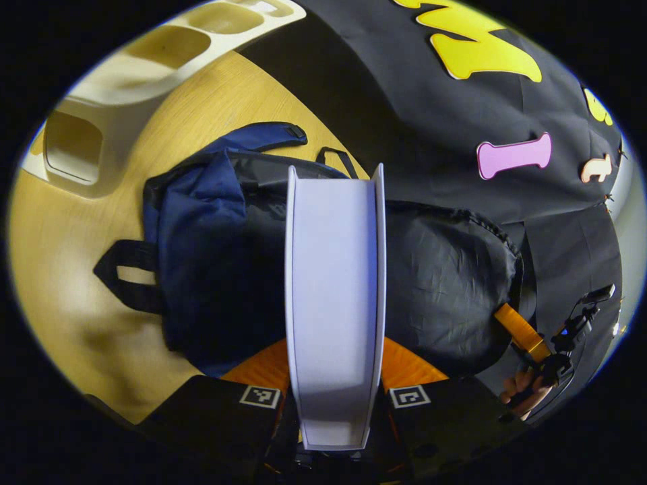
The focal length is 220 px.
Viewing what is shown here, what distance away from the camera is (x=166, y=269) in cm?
12.7

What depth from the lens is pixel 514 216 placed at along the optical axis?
58.3 cm

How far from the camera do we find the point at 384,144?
0.458 meters

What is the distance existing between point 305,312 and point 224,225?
128 mm

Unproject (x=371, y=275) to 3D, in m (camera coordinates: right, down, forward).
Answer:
(0.021, 0.017, 0.091)

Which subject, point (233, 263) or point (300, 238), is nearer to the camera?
point (300, 238)

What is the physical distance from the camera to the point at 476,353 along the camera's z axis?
17.1 cm

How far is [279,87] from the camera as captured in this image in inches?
12.02

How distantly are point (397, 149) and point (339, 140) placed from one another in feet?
0.488

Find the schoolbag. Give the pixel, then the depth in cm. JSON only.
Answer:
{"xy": [204, 248], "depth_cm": 15.7}

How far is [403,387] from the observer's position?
6.6 centimetres

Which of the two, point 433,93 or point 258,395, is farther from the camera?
point 433,93

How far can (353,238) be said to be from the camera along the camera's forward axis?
94 mm

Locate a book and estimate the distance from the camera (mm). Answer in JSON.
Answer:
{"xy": [334, 283], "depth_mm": 91}

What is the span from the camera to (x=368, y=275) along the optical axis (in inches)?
3.59

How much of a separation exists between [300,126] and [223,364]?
1.436 ft

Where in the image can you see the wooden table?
(63, 269)

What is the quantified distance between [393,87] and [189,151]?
1.333 feet

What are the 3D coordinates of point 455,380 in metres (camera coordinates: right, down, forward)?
(0.057, 0.069, 0.061)

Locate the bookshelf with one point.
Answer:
(111, 87)

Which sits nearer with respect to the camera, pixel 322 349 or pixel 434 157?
pixel 322 349
